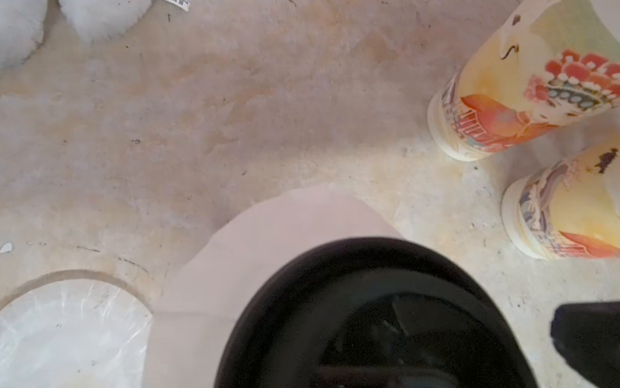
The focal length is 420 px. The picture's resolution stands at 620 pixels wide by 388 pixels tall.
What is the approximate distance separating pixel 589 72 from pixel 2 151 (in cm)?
33.6

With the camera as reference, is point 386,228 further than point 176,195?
No

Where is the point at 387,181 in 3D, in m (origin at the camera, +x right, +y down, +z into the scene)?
(0.056, -0.010, 0.322)

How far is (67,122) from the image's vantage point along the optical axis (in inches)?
10.43

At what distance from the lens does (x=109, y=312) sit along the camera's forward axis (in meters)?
0.24

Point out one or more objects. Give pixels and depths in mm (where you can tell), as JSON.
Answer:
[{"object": "black lid", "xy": [307, 283], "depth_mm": 105}, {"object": "leak-proof paper sheet", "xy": [282, 220]}]

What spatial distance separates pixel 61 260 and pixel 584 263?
381 millimetres

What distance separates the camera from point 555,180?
0.29 meters

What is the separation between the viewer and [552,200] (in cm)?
29.2

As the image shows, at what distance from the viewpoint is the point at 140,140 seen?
10.88 inches

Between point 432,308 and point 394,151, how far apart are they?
235 millimetres

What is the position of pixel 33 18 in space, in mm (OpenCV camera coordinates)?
(-172, -102, 237)

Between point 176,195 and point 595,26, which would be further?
point 176,195

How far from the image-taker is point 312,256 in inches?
4.26

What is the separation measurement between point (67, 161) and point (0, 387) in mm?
129

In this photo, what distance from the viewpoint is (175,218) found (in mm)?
272

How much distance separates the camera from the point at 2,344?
0.23 metres
